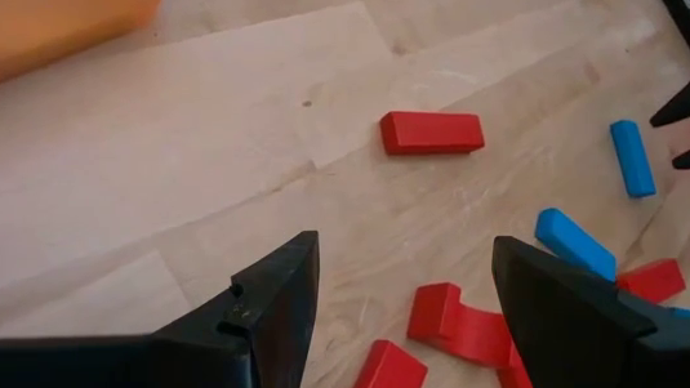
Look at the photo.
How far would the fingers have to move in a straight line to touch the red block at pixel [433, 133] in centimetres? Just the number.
17.8

